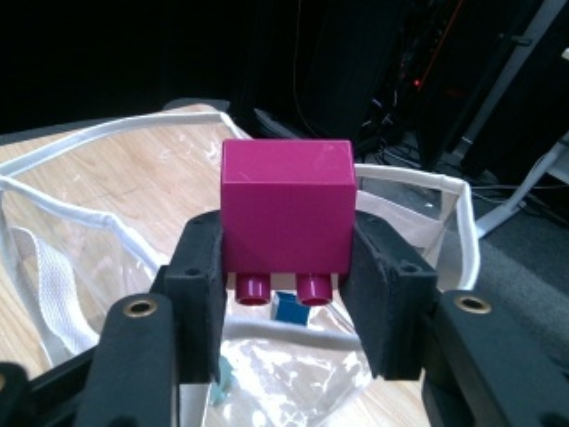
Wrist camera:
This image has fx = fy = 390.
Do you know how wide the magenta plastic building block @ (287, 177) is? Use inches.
roughly 1.2in
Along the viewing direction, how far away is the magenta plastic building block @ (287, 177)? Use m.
roughly 0.093m
